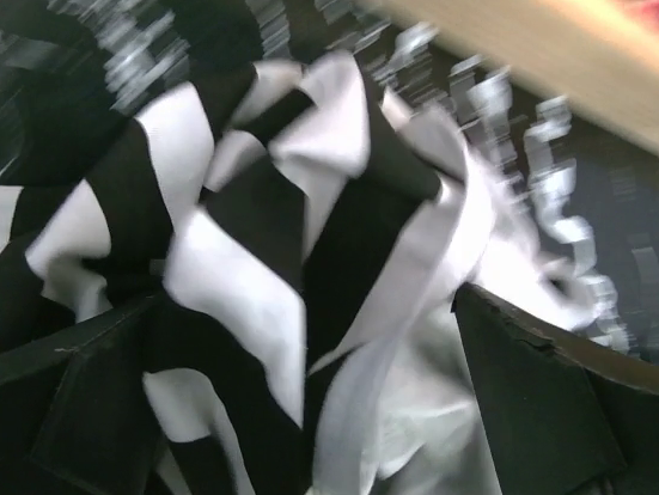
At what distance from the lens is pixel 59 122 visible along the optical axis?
0.478 ft

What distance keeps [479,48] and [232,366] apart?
173 mm

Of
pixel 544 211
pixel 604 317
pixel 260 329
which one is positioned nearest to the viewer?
pixel 260 329

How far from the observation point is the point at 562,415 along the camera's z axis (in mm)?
89

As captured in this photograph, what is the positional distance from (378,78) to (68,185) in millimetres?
126

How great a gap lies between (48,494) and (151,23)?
14.1 cm

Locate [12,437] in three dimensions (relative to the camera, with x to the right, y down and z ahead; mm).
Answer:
(-48, 28, 70)

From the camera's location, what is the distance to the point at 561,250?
0.823 feet

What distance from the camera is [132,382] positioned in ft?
0.367

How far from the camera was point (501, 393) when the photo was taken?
0.393 feet

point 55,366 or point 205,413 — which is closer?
point 55,366

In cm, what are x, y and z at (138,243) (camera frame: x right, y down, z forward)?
(-4.9, -0.1, 12.0)

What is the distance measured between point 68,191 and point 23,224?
0.63 inches

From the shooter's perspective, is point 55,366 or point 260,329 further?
point 260,329

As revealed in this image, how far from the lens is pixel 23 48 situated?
0.140 m

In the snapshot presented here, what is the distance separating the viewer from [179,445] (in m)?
0.119

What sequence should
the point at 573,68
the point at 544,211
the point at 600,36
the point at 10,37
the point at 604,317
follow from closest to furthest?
the point at 10,37, the point at 600,36, the point at 573,68, the point at 544,211, the point at 604,317

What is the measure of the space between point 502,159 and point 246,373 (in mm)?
173

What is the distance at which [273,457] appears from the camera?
0.119 metres

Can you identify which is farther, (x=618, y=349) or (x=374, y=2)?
(x=618, y=349)

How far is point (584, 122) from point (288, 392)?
23.1 cm

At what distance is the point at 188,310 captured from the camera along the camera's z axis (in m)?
0.110

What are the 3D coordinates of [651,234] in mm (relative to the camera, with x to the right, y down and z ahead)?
(199, -8, 286)
